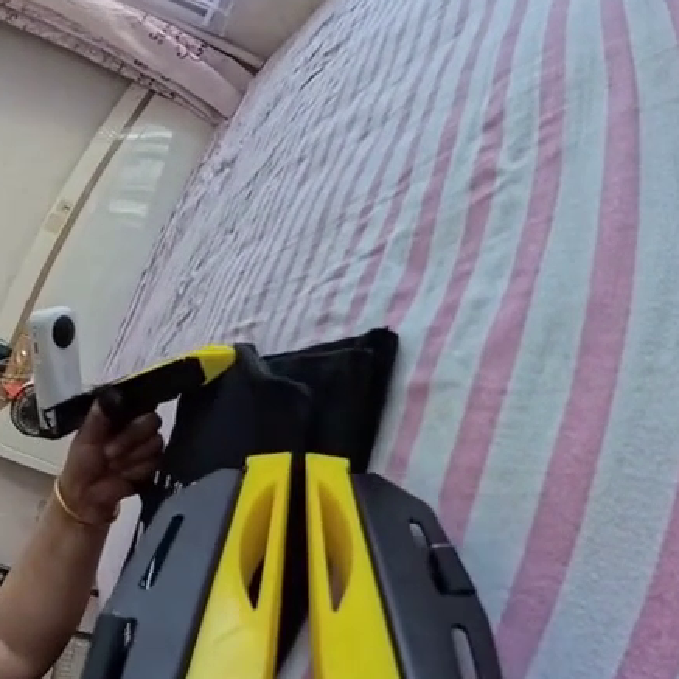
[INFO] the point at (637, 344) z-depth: 11.9 cm
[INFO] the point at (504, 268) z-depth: 18.7 cm
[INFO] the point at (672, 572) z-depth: 7.8 cm
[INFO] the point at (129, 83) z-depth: 228.9 cm
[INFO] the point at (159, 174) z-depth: 228.6 cm
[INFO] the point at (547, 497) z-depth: 12.0 cm
